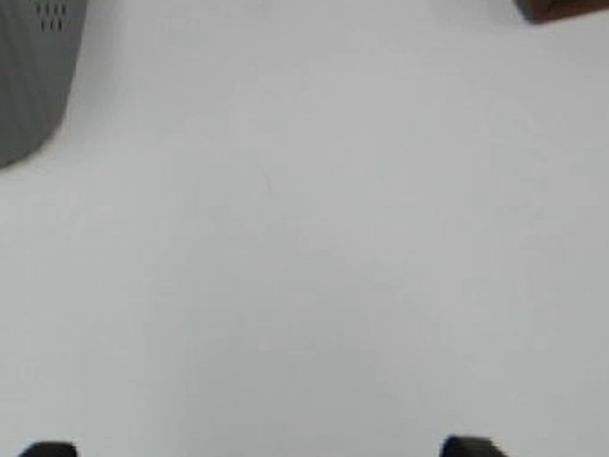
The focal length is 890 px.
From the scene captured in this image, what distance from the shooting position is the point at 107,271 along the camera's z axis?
1.402 feet

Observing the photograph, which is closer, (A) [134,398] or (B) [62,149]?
(A) [134,398]

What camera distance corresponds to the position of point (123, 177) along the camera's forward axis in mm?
456

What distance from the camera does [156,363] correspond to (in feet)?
1.320

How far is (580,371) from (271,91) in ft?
0.700

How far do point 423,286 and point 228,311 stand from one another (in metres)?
0.093

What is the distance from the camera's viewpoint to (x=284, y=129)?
0.473 metres

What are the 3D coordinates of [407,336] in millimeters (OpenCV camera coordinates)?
(47, 50, 411)

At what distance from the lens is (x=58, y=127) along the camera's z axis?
0.473 m

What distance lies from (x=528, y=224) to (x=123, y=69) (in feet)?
0.760

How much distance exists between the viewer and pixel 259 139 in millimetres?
470

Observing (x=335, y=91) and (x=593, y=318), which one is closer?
(x=593, y=318)

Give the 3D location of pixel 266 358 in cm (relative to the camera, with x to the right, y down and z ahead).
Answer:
(-1.7, 6.0, 40.5)

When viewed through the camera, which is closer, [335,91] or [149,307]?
[149,307]

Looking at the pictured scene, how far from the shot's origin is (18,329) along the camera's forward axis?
41.1 centimetres

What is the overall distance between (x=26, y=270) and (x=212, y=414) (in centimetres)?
11.9

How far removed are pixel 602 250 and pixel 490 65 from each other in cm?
12.2

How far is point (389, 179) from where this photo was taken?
1.498 ft

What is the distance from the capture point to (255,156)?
18.27 inches

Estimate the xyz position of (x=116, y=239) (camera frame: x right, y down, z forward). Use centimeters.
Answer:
(-9.3, 0.5, 43.7)

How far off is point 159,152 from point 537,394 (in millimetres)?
221
